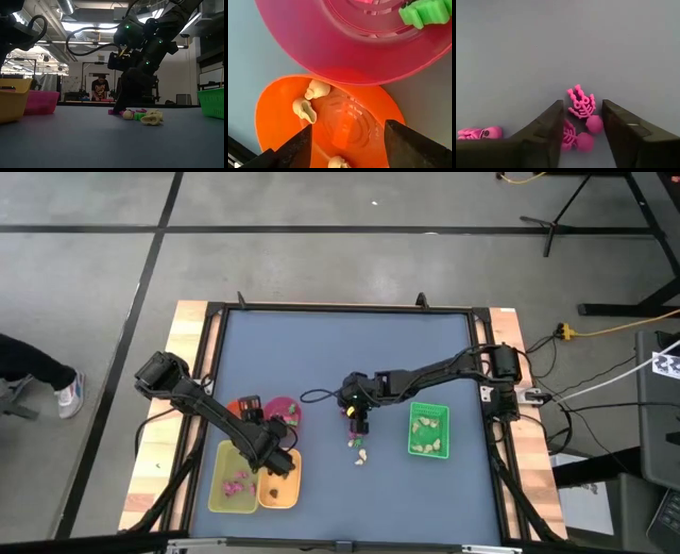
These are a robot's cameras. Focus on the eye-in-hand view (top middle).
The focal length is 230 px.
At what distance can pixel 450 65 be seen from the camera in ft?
0.439

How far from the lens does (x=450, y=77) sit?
136mm

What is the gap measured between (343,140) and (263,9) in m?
0.121

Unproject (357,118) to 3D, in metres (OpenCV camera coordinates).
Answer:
(0.013, 0.027, 0.177)

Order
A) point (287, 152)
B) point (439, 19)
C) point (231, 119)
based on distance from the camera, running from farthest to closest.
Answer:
point (231, 119), point (439, 19), point (287, 152)

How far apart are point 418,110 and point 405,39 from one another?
49 mm

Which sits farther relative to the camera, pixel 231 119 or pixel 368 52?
pixel 231 119

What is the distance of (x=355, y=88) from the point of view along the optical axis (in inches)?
4.92

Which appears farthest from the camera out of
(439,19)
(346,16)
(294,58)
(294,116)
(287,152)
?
(294,116)

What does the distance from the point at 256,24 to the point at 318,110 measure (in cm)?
9.3

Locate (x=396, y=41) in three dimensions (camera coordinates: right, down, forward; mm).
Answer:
(33, -25, 137)

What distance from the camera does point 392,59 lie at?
0.124 metres

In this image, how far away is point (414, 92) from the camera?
149 mm

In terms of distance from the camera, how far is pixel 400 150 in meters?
0.088

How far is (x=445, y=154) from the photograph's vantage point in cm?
7.3

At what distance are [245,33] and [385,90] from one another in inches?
5.53

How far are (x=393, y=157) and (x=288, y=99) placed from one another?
109 millimetres

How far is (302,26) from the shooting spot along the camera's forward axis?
0.474 feet

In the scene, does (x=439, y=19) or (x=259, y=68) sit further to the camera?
(x=259, y=68)

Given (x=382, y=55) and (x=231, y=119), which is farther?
(x=231, y=119)

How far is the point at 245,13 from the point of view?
19.7cm

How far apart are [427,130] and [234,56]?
0.194 metres

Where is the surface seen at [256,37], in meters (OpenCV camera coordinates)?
(-0.077, -0.042, 0.202)
